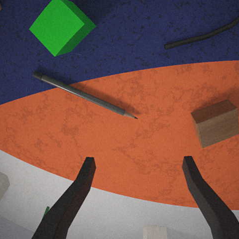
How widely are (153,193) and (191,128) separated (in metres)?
0.151

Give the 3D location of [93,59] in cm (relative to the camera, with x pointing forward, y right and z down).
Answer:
(17.8, -3.0, -6.9)

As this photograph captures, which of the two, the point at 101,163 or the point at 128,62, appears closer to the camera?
the point at 128,62

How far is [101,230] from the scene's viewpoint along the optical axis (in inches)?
90.90

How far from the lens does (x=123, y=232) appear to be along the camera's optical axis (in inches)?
89.93

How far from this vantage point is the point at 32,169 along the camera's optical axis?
169.3cm

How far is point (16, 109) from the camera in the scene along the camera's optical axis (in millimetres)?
225

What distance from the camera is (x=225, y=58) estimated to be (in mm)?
157

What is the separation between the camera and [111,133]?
0.741ft

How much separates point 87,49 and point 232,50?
0.558ft

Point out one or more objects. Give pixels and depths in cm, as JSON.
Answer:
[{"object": "pen", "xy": [82, 94], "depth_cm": 19.3}, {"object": "block", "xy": [215, 123], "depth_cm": 16.9}, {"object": "cube", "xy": [61, 27], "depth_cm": 12.6}]

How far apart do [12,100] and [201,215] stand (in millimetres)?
2547

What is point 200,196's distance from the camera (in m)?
0.094

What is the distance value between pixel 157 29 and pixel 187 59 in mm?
48

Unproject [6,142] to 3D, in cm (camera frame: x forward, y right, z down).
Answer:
(26.4, -21.9, 4.4)

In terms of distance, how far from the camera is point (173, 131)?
21.4 cm
